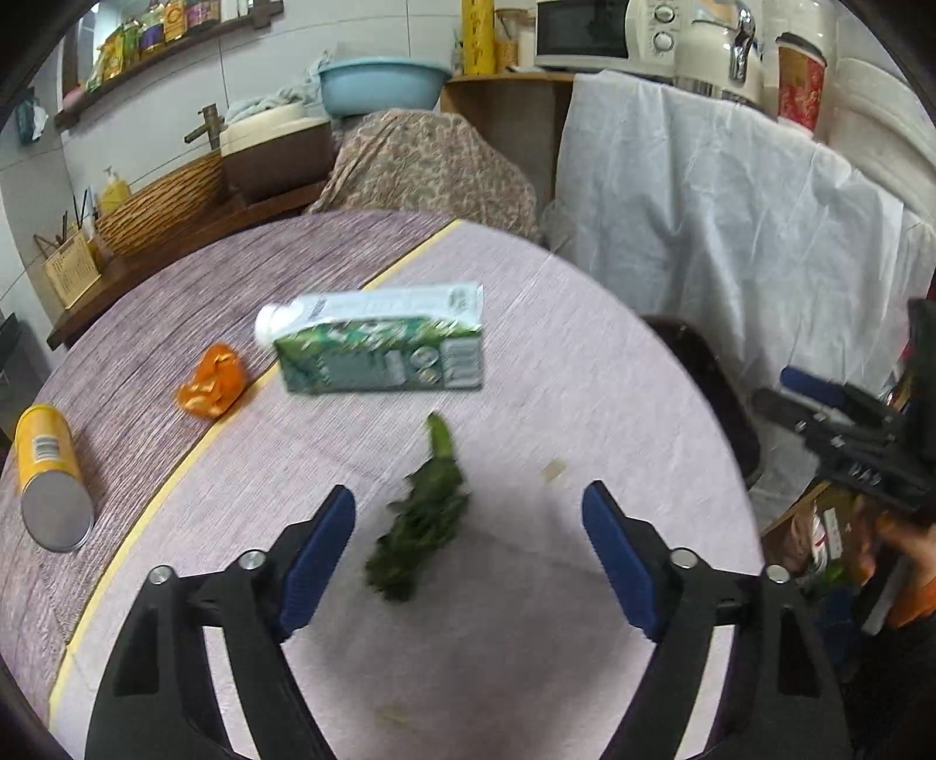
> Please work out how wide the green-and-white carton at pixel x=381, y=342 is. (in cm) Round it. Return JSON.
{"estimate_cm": 6}
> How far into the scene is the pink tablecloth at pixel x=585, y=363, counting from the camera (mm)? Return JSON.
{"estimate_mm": 218}
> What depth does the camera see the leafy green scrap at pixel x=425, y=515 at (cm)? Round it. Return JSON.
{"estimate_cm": 14}
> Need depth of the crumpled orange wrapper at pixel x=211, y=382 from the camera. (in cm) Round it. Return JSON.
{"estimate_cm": 19}
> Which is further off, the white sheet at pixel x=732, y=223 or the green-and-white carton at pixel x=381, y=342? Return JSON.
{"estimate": "white sheet"}
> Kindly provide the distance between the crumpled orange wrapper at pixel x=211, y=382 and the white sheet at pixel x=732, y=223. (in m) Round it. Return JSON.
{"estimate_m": 0.63}
